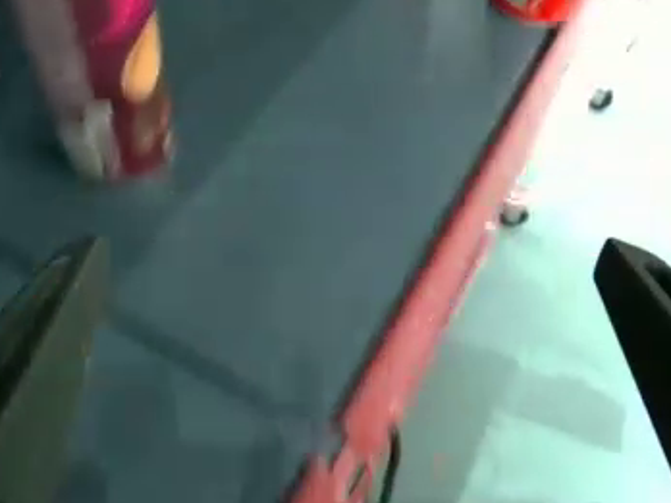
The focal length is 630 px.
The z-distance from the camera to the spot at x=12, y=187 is 0.4 meters.
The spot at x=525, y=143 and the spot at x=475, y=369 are 1.0 meters apart.
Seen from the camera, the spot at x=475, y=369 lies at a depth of 1.3 meters.
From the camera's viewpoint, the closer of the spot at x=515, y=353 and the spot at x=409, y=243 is the spot at x=409, y=243.
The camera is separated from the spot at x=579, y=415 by 1.3 meters.
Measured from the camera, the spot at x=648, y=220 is 1.6 meters away.
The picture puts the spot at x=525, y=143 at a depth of 0.5 meters.
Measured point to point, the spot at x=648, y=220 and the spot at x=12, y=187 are 1.6 meters apart.
